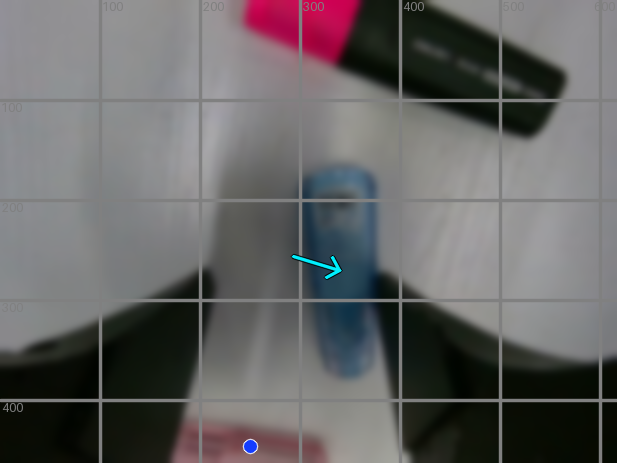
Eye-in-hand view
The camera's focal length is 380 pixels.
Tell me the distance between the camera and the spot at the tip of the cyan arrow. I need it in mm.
136 millimeters
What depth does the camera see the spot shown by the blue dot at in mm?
166 millimeters
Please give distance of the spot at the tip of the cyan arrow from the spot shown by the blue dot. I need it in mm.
94 millimeters
